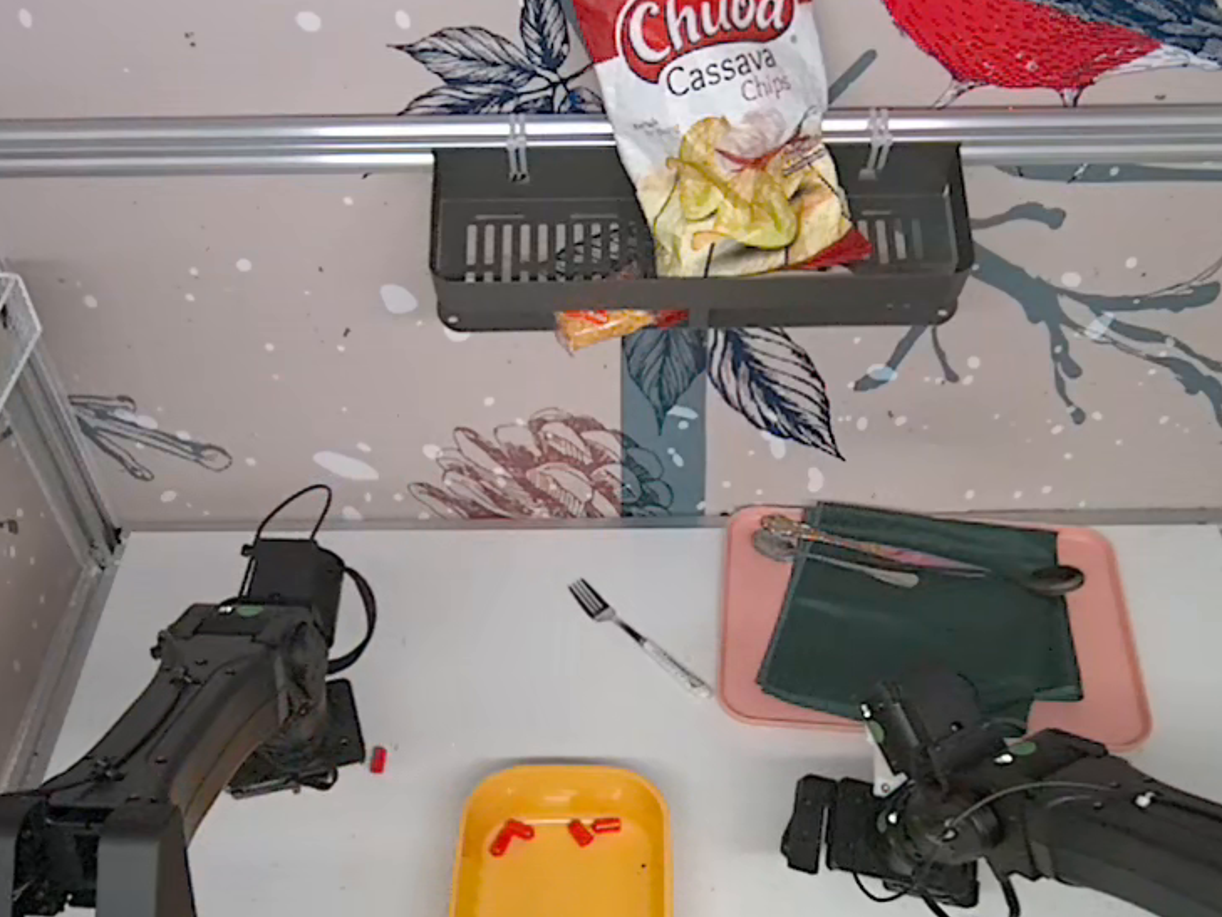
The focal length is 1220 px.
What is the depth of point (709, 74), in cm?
84.2
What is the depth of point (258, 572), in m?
0.79
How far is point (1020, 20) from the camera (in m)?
0.92
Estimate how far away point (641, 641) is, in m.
1.13
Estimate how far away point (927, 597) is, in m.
1.17
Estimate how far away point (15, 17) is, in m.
0.90
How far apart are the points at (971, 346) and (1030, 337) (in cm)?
5.5
